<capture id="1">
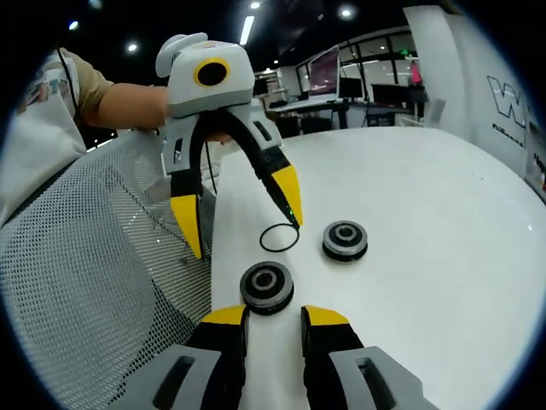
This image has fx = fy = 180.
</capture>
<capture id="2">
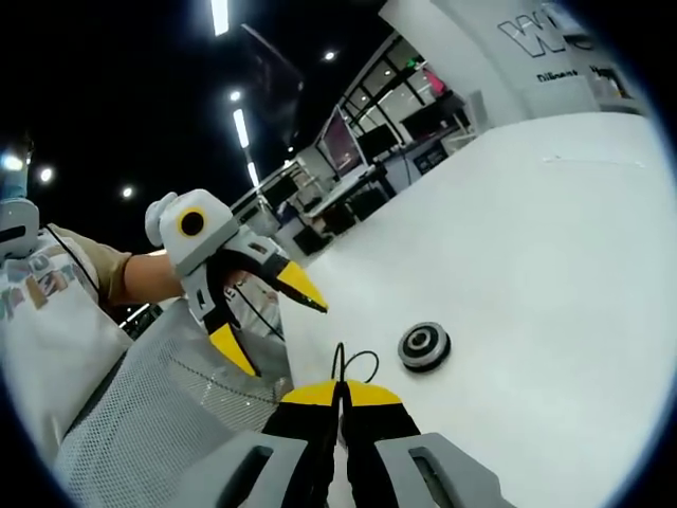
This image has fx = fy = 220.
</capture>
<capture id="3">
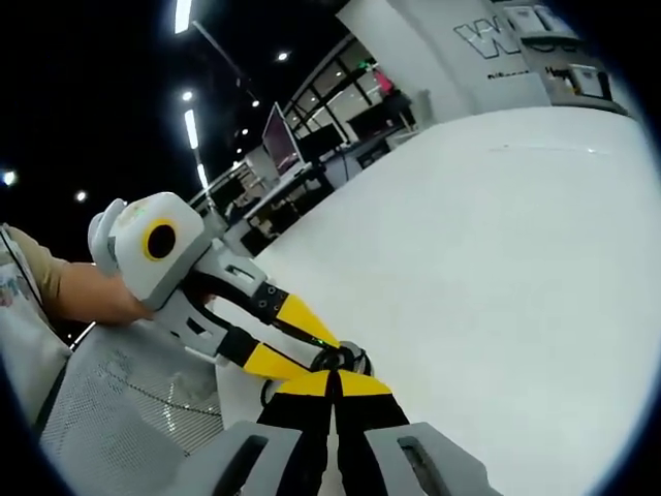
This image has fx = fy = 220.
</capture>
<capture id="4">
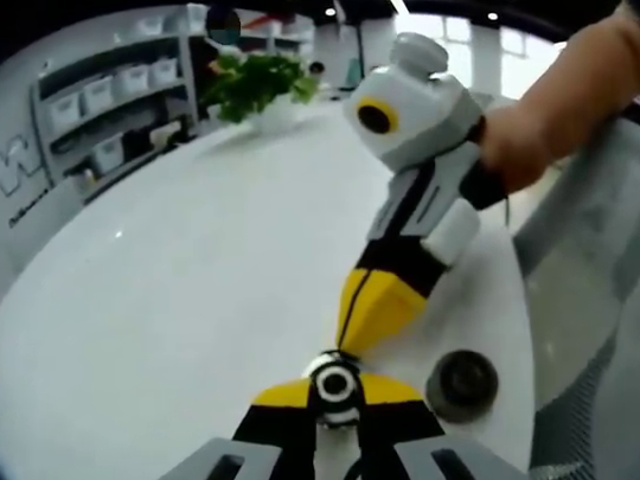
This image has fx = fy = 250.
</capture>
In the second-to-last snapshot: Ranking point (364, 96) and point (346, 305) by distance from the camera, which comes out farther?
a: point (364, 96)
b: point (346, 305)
a
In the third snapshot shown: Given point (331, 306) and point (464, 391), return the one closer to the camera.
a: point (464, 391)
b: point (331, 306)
a
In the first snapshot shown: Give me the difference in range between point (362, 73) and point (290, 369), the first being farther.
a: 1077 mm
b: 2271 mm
b
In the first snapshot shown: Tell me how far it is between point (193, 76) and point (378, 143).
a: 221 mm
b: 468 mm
b
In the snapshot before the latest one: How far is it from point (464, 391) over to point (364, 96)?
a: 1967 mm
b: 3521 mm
b
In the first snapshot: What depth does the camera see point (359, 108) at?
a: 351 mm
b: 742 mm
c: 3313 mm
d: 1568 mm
d
